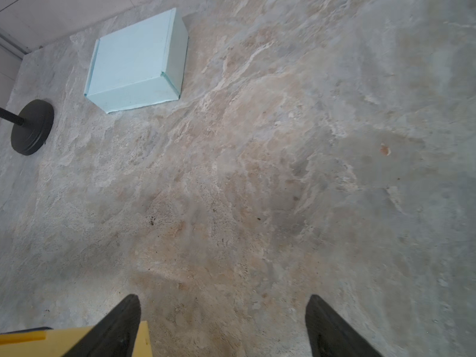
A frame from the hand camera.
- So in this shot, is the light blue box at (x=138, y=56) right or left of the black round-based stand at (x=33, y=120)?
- Right
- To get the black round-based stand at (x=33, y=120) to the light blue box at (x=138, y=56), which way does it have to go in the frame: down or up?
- Up
